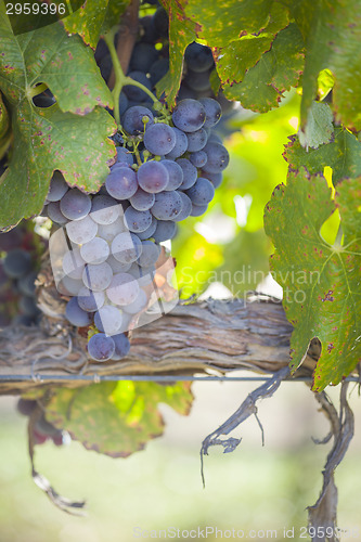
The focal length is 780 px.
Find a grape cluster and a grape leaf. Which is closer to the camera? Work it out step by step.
Grape cluster: at (133, 217), depth ≈ 34.8 cm
Grape leaf: at (116, 413), depth ≈ 46.8 cm
Depths: 34.8 < 46.8
Answer: grape cluster
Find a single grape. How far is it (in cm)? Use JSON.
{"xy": [153, 177], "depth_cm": 33.3}
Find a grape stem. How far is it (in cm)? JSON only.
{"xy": [121, 77], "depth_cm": 36.6}
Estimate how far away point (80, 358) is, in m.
0.414
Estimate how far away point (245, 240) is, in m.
0.557
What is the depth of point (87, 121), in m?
0.335
